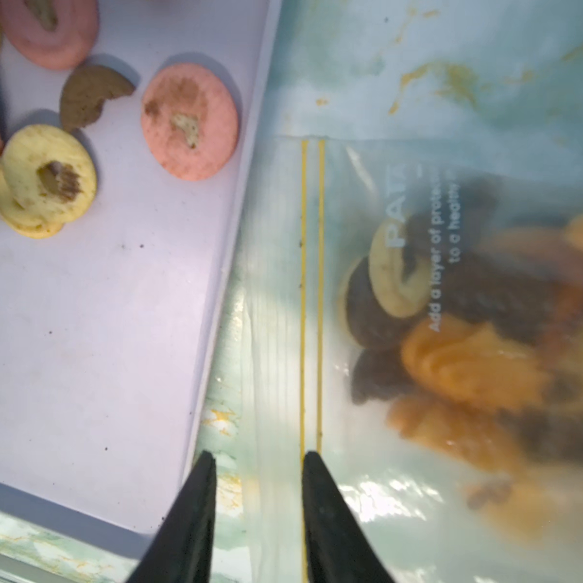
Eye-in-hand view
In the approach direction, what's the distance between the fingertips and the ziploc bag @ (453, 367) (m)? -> ~0.015 m
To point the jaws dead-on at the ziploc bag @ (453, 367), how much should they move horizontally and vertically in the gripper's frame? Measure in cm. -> right 6.0 cm, up 2.4 cm
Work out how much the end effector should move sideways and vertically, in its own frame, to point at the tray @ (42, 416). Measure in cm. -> left 11.6 cm, down 5.3 cm
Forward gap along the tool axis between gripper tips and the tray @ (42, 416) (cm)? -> ~6.7 cm
